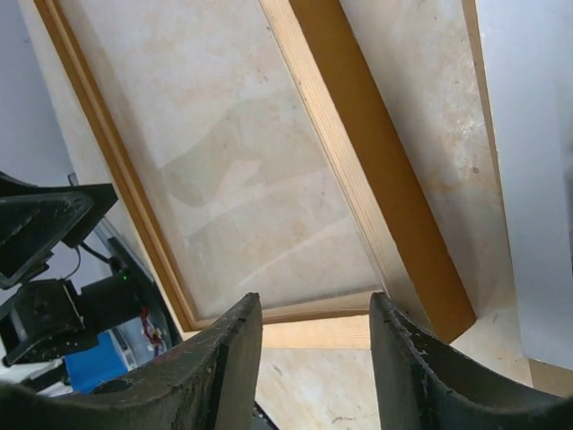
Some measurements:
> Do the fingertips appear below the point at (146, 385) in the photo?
no
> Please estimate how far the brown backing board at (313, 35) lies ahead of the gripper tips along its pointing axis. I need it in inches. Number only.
2.2
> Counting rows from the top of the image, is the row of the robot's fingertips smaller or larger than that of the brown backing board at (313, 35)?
larger
